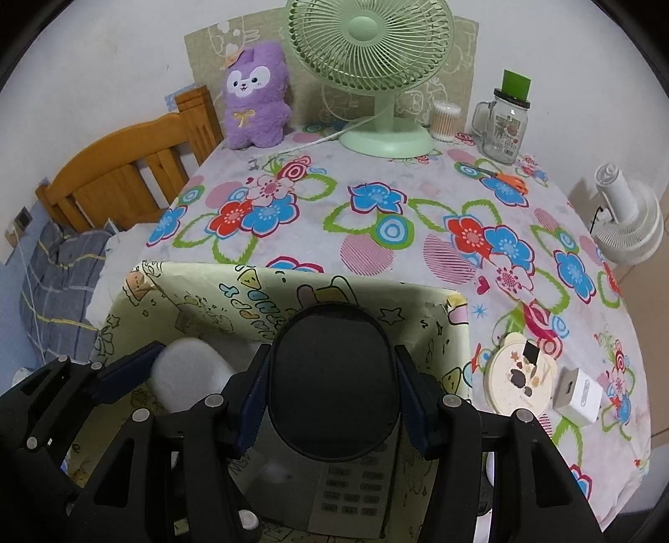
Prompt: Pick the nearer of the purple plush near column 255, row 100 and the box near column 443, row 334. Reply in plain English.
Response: Should be the box.

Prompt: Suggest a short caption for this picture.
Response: Gripper over a flower-patterned bedroom table

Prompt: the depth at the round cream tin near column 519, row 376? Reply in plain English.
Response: It's roughly 0.161 meters from the lens.

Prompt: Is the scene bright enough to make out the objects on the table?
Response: Yes, the lighting is bright enough to see the objects on the table clearly.

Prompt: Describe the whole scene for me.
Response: A table with a colourful flower-patterned cover holds a green fan, a purple plush toy, a glass jar mug and some small items. A pale yellow cartoon-print container sits at the near side, partly hidden by the black gripper. Behind the table are a wooden headboard, bedding and a white fan against a pale wall.

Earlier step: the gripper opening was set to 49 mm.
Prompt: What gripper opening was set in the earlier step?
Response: The gripper opening was set to 49 mm.

